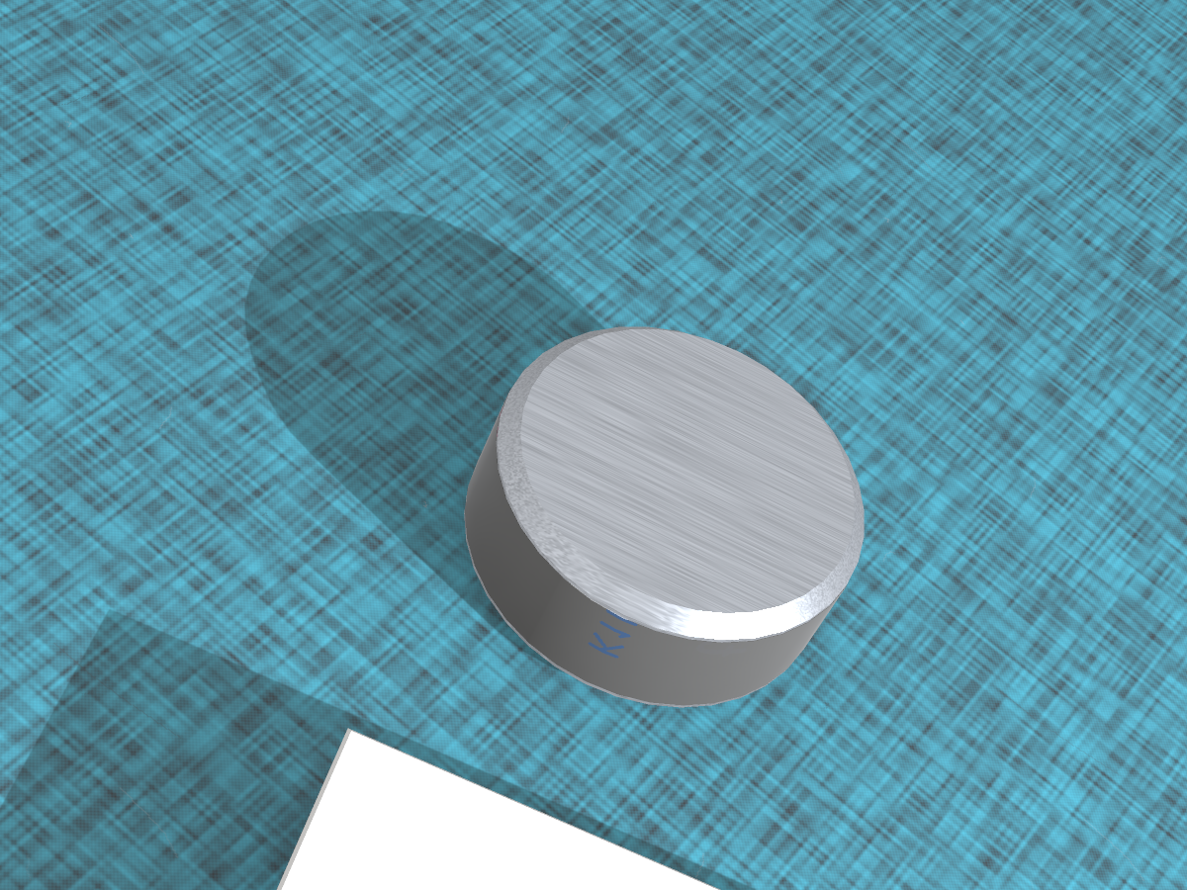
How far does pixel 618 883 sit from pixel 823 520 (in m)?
0.104

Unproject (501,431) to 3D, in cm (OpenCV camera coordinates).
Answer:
(-2.0, -0.3, 53.6)

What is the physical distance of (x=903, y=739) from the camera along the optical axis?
56.0cm

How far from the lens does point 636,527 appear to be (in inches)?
20.75

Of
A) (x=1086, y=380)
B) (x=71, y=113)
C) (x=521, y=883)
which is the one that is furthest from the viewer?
(x=1086, y=380)

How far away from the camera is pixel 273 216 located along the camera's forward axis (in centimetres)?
59.8

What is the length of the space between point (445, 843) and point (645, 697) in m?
0.077

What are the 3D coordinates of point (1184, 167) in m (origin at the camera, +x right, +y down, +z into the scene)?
(0.171, -0.080, 0.720)

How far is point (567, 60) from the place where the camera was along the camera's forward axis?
0.665m

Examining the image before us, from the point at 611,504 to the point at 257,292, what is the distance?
0.109m

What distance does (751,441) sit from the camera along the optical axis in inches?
21.75

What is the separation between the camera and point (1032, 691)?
0.580m

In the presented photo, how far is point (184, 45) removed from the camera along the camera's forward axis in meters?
0.624

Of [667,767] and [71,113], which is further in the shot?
[71,113]

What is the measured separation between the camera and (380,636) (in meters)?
0.533

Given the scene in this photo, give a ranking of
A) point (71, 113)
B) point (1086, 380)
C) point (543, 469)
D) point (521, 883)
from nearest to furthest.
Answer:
1. point (521, 883)
2. point (543, 469)
3. point (71, 113)
4. point (1086, 380)

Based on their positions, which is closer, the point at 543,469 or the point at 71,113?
the point at 543,469

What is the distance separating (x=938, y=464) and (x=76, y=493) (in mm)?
213

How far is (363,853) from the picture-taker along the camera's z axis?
1.531 feet

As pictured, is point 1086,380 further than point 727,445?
Yes

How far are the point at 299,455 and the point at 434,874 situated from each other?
123 mm

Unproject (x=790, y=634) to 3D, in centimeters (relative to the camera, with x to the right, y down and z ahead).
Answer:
(4.2, 4.0, 53.2)
